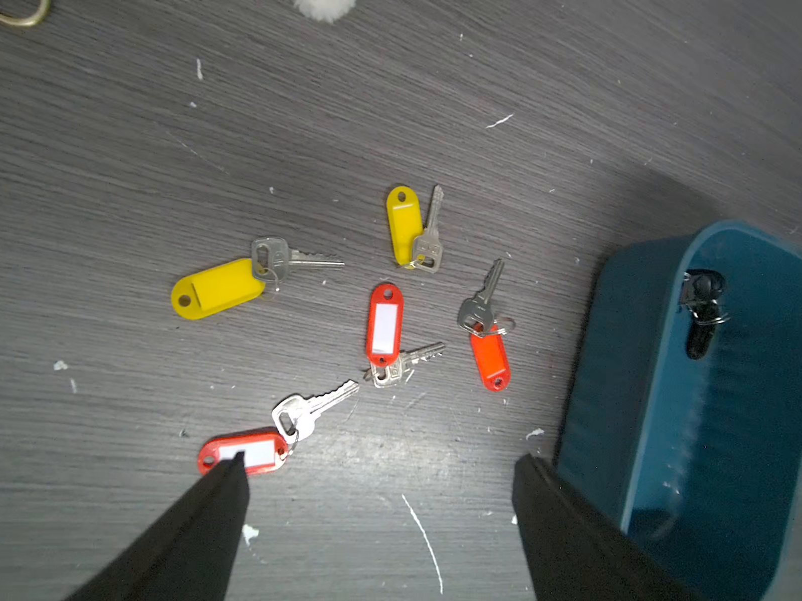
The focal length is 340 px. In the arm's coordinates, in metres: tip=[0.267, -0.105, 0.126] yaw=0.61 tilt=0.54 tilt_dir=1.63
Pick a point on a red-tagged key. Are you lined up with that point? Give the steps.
Red-tagged key: pixel (387, 303)
Going straight down, the gripper lands at: (317, 376)
Gap right in the image ≈ 0.044 m
Gap up in the image ≈ 0.041 m
Image right, in the arm's axes = (cos(yaw), sin(yaw)) = (cos(0.61), sin(0.61)) = (0.820, 0.573)
Image up, in the arm's axes = (-sin(yaw), cos(yaw)) = (-0.573, 0.820)
Move = gap right × image right + gap up × image up = 0.044 × (0.820, 0.573) + 0.041 × (-0.573, 0.820) = (0.013, 0.059) m
Target = tip + move = (0.267, -0.105) + (0.013, 0.059) = (0.280, -0.046) m
Distance to move = √(0.013² + 0.059²) = 0.060 m
Lined up (within 0.02 m)? 0.060 ≥ 0.02, so no
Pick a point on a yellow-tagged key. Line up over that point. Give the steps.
Yellow-tagged key: pixel (223, 286)
Going straight down, the gripper lands at: (317, 376)
Gap right in the image ≈ -0.052 m
Gap up in the image ≈ 0.052 m
Image right, in the arm's axes = (cos(yaw), sin(yaw)) = (cos(0.61), sin(0.61)) = (0.820, 0.573)
Image up, in the arm's axes = (-sin(yaw), cos(yaw)) = (-0.573, 0.820)
Move = gap right × image right + gap up × image up = -0.052 × (0.820, 0.573) + 0.052 × (-0.573, 0.820) = (-0.072, 0.013) m
Target = tip + move = (0.267, -0.105) + (-0.072, 0.013) = (0.195, -0.092) m
Distance to move = √((-0.072)² + 0.013²) = 0.073 m
Already lined up (within 0.02 m)? 0.073 ≥ 0.02, so no
